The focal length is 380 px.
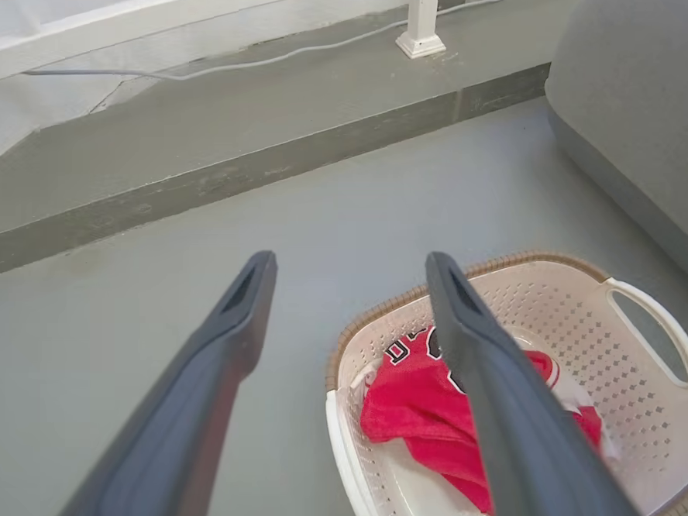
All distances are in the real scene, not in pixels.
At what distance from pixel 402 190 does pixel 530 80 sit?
0.325 meters

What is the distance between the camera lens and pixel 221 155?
58.3cm

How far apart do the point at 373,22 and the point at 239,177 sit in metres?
0.469

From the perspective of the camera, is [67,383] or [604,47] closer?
[604,47]

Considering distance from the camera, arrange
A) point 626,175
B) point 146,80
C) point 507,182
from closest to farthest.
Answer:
point 626,175
point 507,182
point 146,80

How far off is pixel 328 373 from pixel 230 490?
0.207 meters

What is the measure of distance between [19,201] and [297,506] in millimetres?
597

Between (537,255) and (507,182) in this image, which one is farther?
(507,182)

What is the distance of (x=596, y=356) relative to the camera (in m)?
0.389

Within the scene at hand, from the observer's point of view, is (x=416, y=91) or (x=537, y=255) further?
(x=416, y=91)

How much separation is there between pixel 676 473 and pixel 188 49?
956 mm

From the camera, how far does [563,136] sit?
0.549 meters

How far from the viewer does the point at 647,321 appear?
0.473 m

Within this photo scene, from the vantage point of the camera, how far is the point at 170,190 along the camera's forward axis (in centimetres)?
58.0

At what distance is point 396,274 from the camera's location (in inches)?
21.02

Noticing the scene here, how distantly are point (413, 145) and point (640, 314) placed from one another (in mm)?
417

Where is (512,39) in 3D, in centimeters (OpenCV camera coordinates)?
(32.3, -42.1, 70.1)

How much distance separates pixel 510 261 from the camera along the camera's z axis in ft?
1.198

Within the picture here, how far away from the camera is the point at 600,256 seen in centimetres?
52.2

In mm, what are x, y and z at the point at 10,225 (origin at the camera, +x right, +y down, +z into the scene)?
(-497, -49, 537)

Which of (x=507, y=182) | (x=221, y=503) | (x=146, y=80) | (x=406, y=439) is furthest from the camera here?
(x=146, y=80)

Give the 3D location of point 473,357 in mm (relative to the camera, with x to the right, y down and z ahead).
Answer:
(26, 20, 78)

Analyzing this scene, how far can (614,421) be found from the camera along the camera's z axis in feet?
1.249
